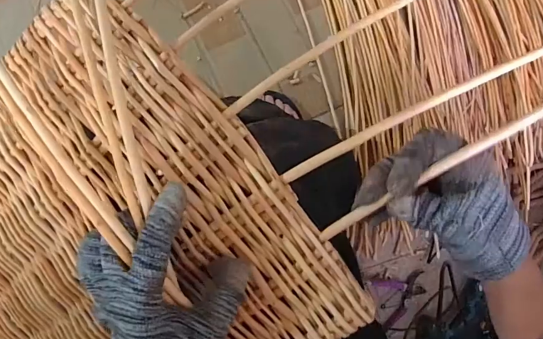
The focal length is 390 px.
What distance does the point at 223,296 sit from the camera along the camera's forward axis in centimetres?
22.9

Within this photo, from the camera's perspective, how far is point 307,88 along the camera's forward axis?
2.385 ft

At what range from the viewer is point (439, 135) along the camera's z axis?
225mm

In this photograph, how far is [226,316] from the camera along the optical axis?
225 mm

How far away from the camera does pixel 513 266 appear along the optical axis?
0.220 m

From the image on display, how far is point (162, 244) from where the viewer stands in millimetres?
207

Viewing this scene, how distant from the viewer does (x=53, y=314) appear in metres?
0.278

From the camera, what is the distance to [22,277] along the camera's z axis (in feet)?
0.895

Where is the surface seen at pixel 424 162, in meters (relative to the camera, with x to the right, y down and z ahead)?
(0.094, -0.006, 0.225)

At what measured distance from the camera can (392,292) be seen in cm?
72.0

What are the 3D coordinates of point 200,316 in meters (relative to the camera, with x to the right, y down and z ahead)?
(-0.042, 0.091, 0.222)

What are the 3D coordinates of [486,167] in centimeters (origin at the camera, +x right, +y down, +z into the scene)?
(13.9, -0.3, 22.1)
